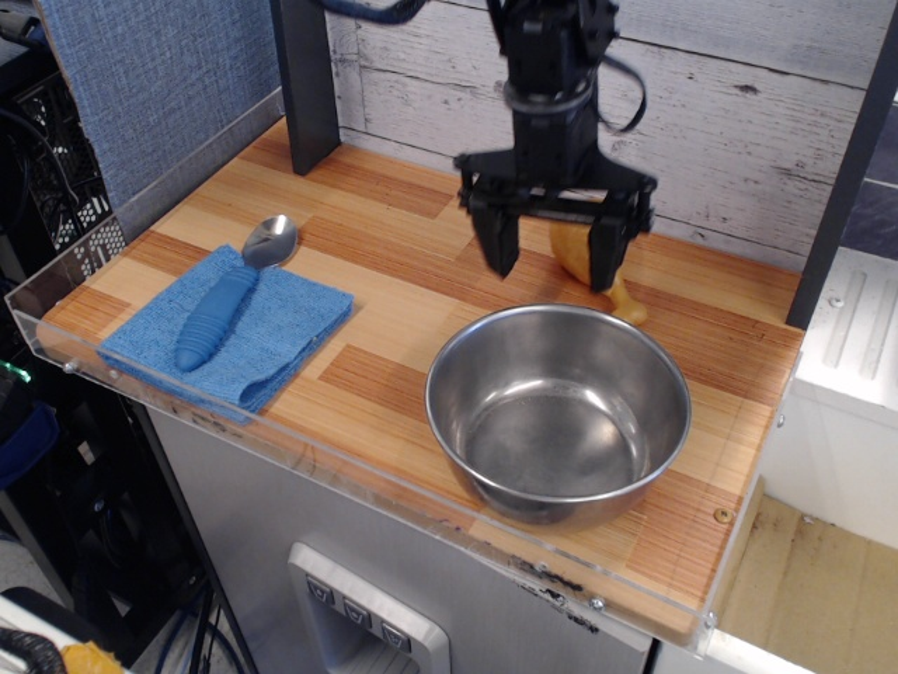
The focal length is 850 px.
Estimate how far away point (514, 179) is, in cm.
42.0
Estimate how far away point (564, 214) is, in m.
0.430
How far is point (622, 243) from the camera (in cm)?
41.9
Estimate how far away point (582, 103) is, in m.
0.380
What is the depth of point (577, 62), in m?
0.374
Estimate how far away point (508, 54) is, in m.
0.374
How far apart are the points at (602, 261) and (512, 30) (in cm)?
12.5
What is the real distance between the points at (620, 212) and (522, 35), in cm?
9.8
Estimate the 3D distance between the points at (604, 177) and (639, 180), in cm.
1.7
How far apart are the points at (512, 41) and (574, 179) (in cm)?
7.4
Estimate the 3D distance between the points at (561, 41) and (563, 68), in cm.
1.2
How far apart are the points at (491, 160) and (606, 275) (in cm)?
8.3
